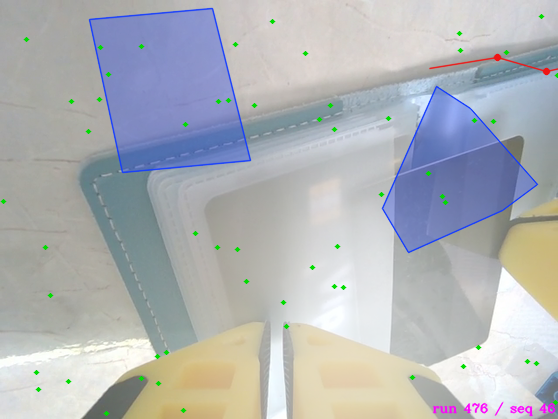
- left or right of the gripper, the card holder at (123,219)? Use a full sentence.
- To line up with the card holder at (123,219), the gripper must shift left.
